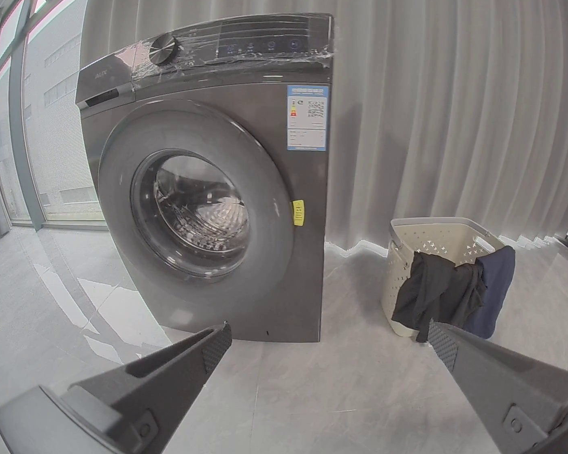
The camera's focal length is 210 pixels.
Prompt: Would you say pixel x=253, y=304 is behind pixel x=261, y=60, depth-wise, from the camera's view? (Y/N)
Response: Y

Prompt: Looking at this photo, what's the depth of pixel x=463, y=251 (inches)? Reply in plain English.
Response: It's 25 inches away.

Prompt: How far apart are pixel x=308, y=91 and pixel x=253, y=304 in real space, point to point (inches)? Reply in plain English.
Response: Around 20 inches.

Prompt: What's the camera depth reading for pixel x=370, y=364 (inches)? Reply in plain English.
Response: Its depth is about 22 inches.

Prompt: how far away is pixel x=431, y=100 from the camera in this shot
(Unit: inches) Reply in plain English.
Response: Roughly 28 inches.

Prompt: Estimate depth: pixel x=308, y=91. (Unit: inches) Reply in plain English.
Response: It's 12 inches away.

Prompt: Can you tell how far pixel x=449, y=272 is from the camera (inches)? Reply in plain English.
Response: About 16 inches from the camera.

